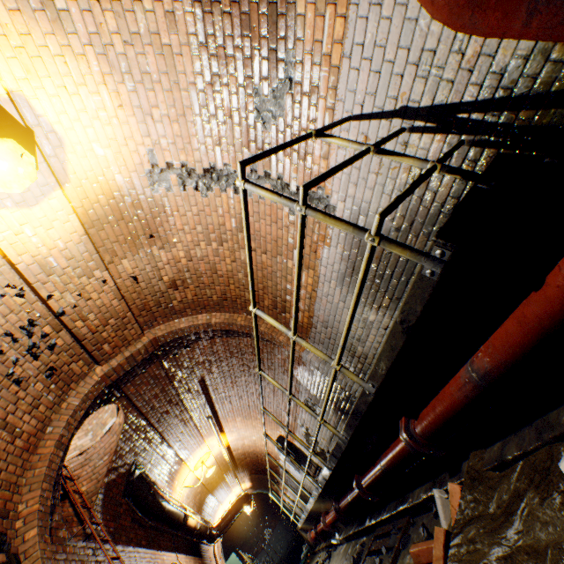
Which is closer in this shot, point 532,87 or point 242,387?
point 532,87

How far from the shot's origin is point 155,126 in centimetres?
331

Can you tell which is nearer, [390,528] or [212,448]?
[390,528]

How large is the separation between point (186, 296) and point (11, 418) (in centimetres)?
279

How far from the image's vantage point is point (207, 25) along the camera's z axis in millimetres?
2674

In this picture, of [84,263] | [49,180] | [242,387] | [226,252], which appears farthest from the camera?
[242,387]

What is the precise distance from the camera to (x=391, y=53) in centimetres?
213

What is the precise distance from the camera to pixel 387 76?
2227 millimetres

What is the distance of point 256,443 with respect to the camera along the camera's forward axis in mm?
11734

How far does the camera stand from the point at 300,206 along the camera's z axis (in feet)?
5.41

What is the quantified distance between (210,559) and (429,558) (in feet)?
52.8

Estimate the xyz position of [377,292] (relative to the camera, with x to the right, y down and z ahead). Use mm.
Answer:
(1193, 126, 3520)

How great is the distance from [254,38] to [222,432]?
11.1m

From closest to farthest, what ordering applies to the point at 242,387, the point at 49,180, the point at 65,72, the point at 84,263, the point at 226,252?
1. the point at 65,72
2. the point at 49,180
3. the point at 84,263
4. the point at 226,252
5. the point at 242,387

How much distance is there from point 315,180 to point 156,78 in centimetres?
259

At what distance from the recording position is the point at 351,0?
210 cm

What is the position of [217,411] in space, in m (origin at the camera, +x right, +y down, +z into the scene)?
(-2.07, 4.16, 9.02)

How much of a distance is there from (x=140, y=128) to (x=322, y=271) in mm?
2841

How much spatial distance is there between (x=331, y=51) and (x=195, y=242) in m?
3.09

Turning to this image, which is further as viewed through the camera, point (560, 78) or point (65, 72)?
point (65, 72)

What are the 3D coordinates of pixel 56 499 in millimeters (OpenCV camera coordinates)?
(-3359, 3241, 4207)

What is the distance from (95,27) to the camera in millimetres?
2662

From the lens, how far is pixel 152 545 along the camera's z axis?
7.17 m
